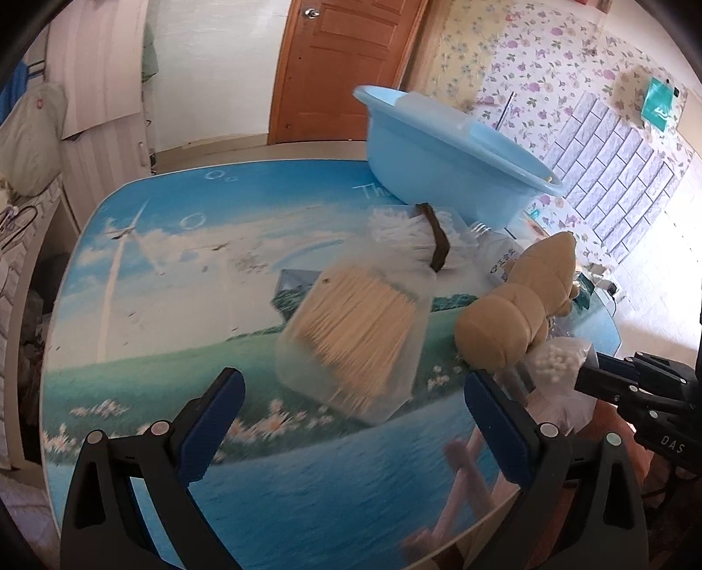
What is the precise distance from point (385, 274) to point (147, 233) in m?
0.19

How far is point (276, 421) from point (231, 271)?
9.8 cm

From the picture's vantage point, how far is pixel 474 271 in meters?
0.22

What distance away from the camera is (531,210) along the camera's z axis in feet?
3.95

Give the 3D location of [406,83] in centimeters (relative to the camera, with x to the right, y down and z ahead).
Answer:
(37.9, -141.6, 148.8)

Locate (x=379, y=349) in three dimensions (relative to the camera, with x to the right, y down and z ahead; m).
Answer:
(0.015, 0.034, 0.138)

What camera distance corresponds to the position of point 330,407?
0.12m

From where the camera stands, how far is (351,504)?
91 millimetres

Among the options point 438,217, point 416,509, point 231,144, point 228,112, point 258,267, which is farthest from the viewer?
point 231,144

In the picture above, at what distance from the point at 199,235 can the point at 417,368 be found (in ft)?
0.58

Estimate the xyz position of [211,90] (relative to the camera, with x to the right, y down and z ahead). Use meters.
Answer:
(-0.737, -1.037, 1.019)

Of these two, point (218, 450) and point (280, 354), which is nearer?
point (218, 450)

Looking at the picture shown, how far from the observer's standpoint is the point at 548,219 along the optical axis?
112.9 centimetres

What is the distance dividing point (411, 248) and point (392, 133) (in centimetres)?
11.2

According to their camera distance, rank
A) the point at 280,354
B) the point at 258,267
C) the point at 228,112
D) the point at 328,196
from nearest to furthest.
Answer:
the point at 280,354
the point at 258,267
the point at 328,196
the point at 228,112

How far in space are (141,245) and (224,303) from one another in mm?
96

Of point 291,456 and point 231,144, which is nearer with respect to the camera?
point 291,456

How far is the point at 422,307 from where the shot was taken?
17.7cm

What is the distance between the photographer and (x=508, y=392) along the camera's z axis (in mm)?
145

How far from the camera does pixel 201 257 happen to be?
16.5 cm

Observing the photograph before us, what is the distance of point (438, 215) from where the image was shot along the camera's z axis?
19.7cm

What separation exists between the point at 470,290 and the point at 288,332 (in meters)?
0.14

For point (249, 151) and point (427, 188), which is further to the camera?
point (249, 151)
